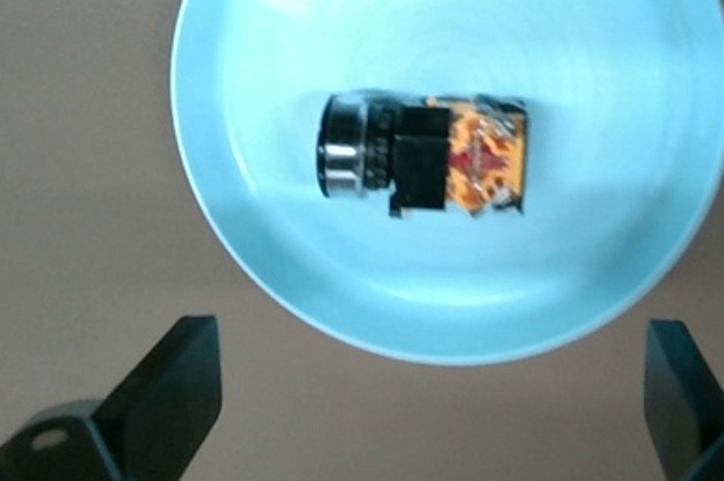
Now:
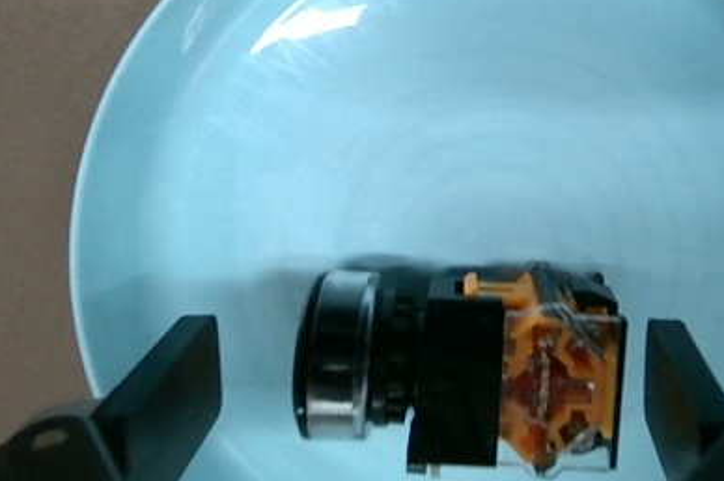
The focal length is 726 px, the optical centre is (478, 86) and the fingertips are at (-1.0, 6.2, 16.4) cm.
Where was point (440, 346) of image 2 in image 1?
[409, 134]
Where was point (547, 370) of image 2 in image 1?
[479, 150]
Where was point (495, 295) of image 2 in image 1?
[447, 105]
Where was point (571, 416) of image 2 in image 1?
[494, 180]
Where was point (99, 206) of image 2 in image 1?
[190, 54]
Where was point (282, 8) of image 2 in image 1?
out of view
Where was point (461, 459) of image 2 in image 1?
[423, 204]
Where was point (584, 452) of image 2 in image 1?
[502, 203]
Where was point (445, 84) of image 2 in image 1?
out of view
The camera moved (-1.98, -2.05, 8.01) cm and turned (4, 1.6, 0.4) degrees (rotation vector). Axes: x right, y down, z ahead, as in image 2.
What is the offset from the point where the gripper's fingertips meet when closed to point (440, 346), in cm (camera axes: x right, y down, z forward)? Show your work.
Same point in image 1: (409, 134)
Lens distortion: small
Without the rotation = (409, 134) rotated by (-4, -1.6, -0.4) degrees = (388, 186)
Shift in y = 186 − 346 = -160 px
Pixels from centre = 186 − 86 = 100 px
Depth = (focal length × move down − pixels from centre × move ahead) ÷ shift = (726 × (-2.05) − 100 × 8.01) ÷ (-160) = (-1488.3 − 801) ÷ (-160) = -2289.3 ÷ (-160) = 14.3 cm
Right of the camera = (x − centre x) × depth ÷ focal length = (440 − 478) × 14.3 ÷ 726 = -0.7 cm
Down from the camera = (y − centre y) × depth ÷ focal length = (346 − 86) × 14.3 ÷ 726 = 5.1 cm
Offset = (right, down, depth) − fingertips = (-0.7, 5.1, 14.3) − (-1.0, 6.2, 16.4) = (0.3, -1.1, -2.1) cm
Between the fingers? maybe
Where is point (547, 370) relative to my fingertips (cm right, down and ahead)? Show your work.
Same point in image 1: (479, 150)
Lens distortion: small
Without the rotation = (479, 150) rotated by (-4, -1.6, -0.4) degrees = (459, 202)
Shift in y = 202 − 370 = -168 px
Pixels from centre = 202 − 86 = 116 px
Depth = (focal length × move down − pixels from centre × move ahead) ÷ shift = (726 × (-2.05) − 116 × 8.01) ÷ (-168) = (-1488.3 − 929.16) ÷ (-168) = -2417.46 ÷ (-168) = 14.4 cm
Right of the camera = (x − centre x) × depth ÷ focal length = (547 − 478) × 14.4 ÷ 726 = 1.4 cm
Down from the camera = (y − centre y) × depth ÷ focal length = (370 − 86) × 14.4 ÷ 726 = 5.6 cm
Offset = (right, down, depth) − fingertips = (1.4, 5.6, 14.4) − (-1.0, 6.2, 16.4) = (2.4, -0.6, -2.0) cm
Between the fingers? maybe
